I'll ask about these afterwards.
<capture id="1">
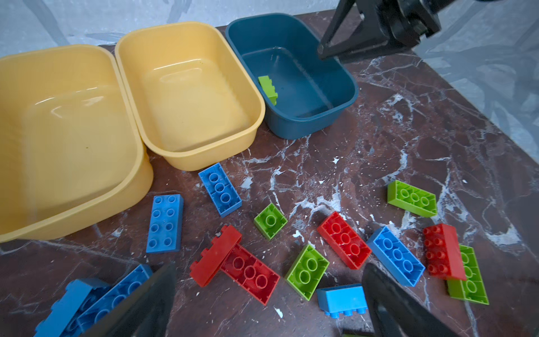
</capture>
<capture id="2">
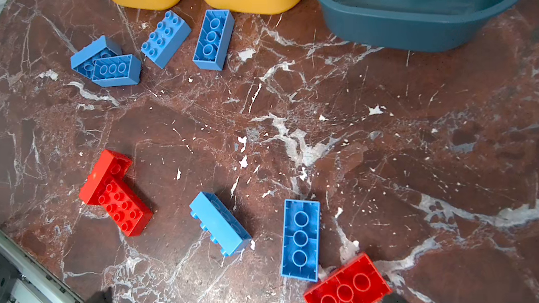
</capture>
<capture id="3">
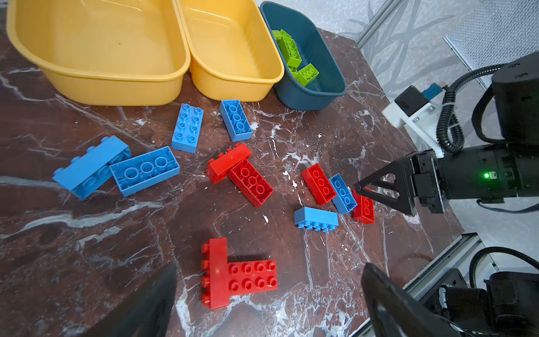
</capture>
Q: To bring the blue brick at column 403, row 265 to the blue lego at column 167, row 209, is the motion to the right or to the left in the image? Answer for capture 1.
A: left
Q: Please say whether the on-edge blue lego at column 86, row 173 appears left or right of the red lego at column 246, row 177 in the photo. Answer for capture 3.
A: left
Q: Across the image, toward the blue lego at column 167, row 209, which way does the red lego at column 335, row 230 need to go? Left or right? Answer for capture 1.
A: left
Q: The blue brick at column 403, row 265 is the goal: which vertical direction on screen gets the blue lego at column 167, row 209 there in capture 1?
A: down
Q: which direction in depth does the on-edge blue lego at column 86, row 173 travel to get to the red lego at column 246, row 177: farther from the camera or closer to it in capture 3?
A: farther
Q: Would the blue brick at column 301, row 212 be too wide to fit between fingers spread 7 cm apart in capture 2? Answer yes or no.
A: no
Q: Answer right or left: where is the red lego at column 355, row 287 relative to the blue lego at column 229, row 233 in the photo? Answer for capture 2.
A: right
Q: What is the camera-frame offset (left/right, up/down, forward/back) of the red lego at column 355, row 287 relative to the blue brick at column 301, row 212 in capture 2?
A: right 4.1 cm, down 5.5 cm, back 2.1 cm
